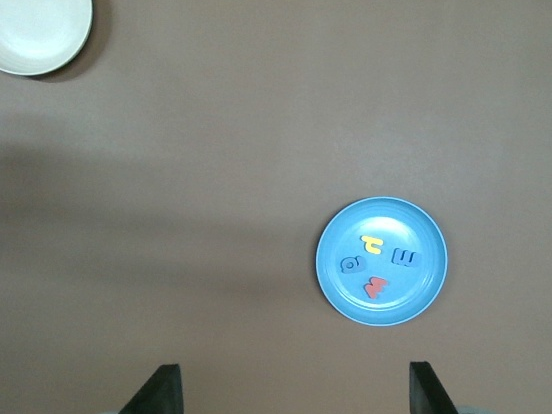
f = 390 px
gripper tip distance to the blue plate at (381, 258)	44 cm.
